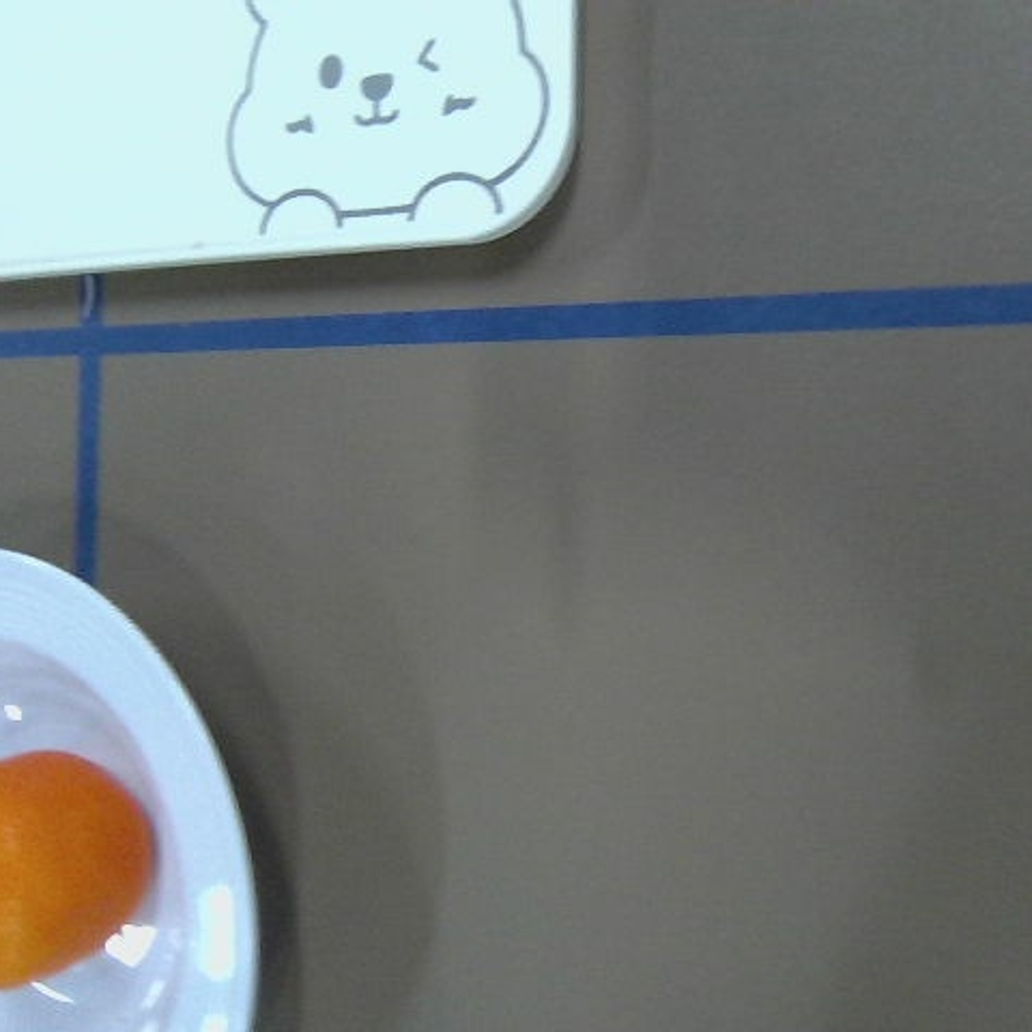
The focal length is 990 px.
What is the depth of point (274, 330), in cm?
32.4
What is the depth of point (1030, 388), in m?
0.24
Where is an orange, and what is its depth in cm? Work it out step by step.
Location: (50, 833)
Opposite edges: (53, 751), (53, 972)
Size in the image = 972 - 751 = 221 px
True size: about 6.8 cm
Depth = focal length * true size / size in the image = 990 * 6.8 / 221 = 30.5 cm
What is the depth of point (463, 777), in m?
0.30
